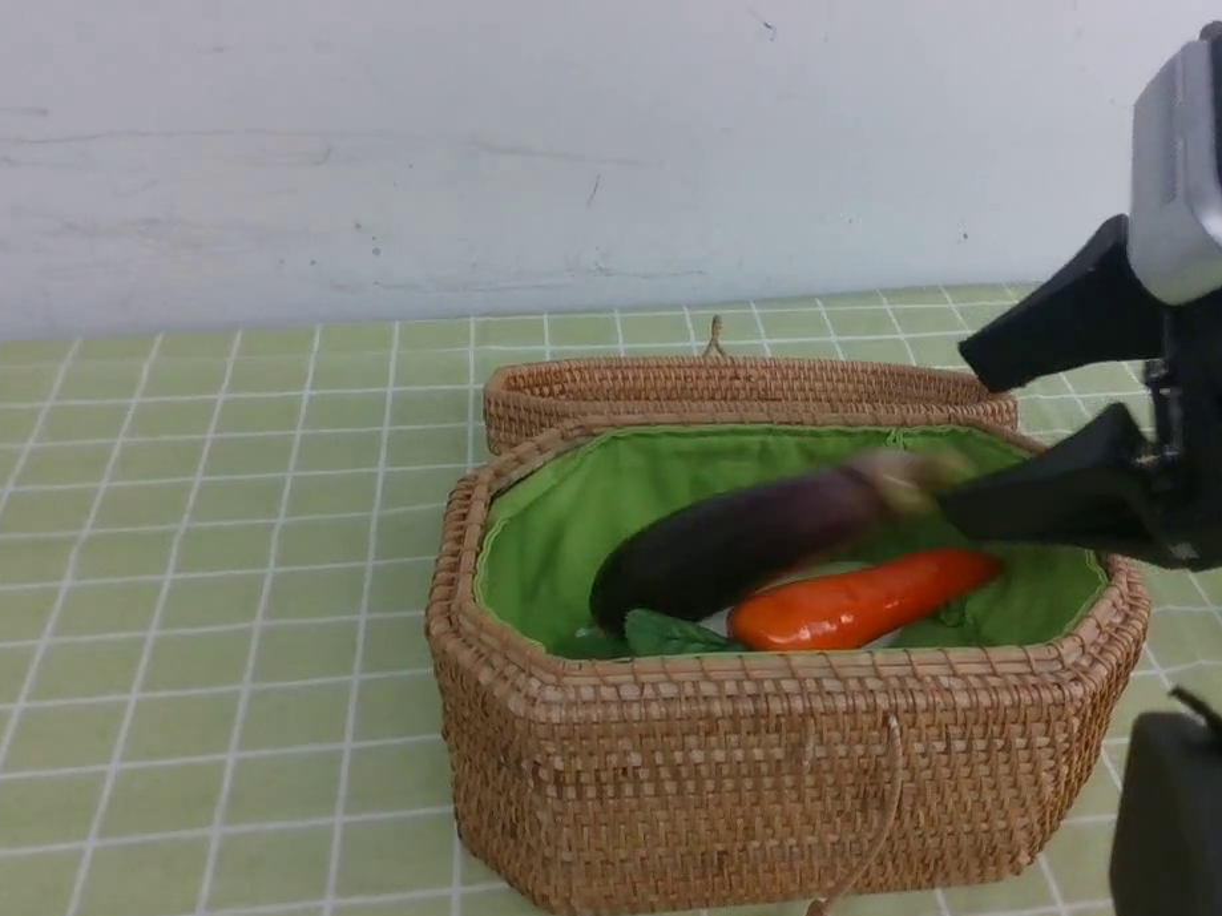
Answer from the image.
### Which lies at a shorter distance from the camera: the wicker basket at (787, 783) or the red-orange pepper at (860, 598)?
The wicker basket

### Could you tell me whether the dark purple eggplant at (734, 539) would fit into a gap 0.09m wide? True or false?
True

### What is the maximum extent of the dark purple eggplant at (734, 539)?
16.3cm

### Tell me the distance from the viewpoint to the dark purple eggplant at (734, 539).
49.0cm

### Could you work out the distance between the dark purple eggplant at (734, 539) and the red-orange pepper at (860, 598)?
6.4cm

